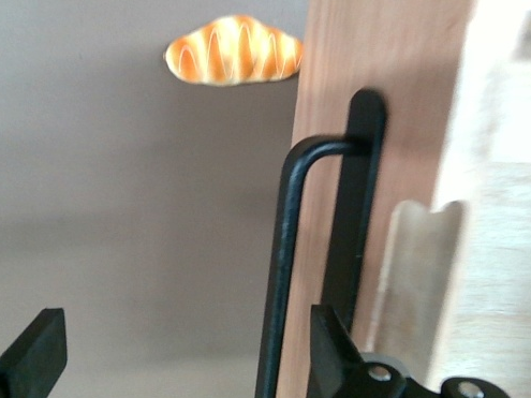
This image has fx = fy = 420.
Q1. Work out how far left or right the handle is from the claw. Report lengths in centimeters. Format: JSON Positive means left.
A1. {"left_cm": -4.1}

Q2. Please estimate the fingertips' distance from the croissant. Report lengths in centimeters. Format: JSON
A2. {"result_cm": 26.4}

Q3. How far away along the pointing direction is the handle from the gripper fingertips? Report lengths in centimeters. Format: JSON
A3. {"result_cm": 1.7}

